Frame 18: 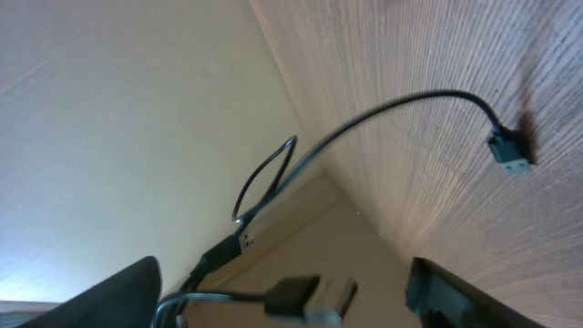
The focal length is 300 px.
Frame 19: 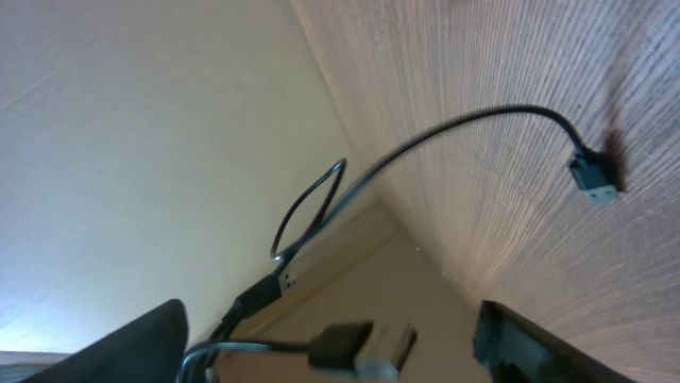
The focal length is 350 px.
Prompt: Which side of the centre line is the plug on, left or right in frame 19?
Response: right

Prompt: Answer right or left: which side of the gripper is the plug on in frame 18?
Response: right

